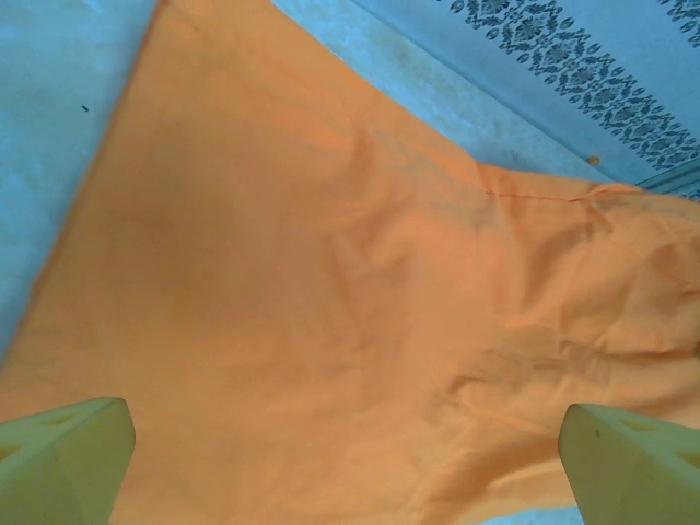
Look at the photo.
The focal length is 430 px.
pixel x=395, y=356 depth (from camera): 286 mm
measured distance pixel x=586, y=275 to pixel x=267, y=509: 348 mm
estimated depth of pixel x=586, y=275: 404 mm
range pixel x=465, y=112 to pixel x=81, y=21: 372 mm
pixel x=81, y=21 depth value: 250 mm
